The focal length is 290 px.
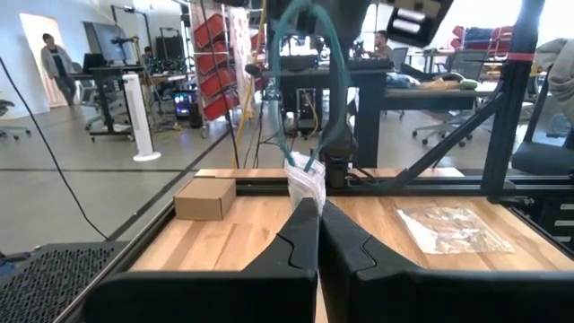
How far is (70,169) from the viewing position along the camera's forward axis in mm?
3048

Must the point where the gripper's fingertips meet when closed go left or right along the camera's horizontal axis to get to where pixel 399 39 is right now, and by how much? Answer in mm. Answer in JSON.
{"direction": "right", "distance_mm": 77}

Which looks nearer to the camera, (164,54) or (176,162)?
(176,162)

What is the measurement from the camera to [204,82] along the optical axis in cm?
361.3

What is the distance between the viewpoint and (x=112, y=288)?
0.03 meters

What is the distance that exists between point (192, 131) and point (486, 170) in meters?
4.24

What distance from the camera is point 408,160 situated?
9.426 feet

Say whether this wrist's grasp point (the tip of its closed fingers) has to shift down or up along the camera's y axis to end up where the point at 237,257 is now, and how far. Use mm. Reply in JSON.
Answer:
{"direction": "down", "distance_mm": 141}

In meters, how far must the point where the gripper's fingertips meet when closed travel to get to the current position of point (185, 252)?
0.47

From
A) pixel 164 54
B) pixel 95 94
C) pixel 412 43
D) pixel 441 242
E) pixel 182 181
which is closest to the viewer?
pixel 412 43

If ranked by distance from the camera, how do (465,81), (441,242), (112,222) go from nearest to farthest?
(441,242), (465,81), (112,222)

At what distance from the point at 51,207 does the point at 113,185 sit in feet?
1.55

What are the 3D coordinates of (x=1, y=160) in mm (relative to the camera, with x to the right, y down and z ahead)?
(-3306, -45, 3306)

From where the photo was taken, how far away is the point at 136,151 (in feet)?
11.62

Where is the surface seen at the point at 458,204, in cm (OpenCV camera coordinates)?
(37.8, 8.9, 64.4)

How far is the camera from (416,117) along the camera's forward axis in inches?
181.19

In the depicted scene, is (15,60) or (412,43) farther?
(15,60)

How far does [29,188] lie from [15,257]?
1.29 metres

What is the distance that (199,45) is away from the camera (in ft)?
11.50

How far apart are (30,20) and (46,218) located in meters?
3.46

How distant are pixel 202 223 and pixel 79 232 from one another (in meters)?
1.84

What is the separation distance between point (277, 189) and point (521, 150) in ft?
5.80

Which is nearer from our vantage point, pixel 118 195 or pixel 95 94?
pixel 118 195

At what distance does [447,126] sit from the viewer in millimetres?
3681

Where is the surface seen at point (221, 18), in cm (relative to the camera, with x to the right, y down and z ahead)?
(-80.6, -174.4, 346.1)

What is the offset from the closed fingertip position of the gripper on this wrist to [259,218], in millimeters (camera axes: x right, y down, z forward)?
(-73, 96, 505)

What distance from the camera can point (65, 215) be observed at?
2141mm
